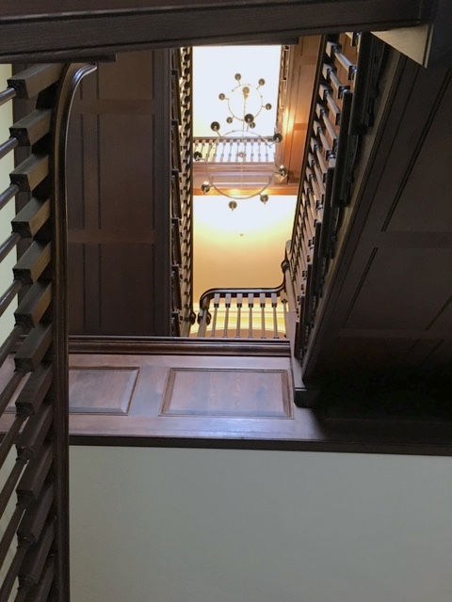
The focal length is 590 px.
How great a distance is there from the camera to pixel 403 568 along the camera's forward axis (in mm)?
3338

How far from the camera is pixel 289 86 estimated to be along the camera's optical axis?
579cm

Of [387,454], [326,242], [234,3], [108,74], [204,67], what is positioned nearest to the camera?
[234,3]

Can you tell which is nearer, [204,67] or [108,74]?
[108,74]

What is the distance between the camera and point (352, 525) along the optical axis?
129 inches

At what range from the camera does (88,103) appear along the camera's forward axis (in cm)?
417

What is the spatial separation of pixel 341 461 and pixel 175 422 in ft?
2.98

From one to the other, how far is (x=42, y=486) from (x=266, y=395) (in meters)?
1.64

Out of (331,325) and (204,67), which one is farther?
(204,67)

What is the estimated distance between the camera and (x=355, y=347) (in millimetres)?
2820

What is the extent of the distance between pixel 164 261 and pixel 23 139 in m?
3.14

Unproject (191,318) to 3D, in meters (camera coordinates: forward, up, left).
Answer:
(6.51, -0.19, 0.38)

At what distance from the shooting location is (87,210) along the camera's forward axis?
450 centimetres

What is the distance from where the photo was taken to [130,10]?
3.34 ft

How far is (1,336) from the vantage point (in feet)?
12.0

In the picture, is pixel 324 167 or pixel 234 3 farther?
pixel 324 167

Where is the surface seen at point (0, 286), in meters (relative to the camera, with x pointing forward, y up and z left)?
(3.64, 0.09, 1.38)

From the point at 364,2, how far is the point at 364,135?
621 millimetres

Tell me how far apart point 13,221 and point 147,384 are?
2.12 metres

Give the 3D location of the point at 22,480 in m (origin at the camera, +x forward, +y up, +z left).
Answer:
(1.87, -0.56, 0.64)

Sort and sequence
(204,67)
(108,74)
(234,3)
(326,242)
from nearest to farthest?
(234,3) < (326,242) < (108,74) < (204,67)

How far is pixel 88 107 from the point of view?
418cm

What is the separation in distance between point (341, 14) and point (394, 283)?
4.22 feet
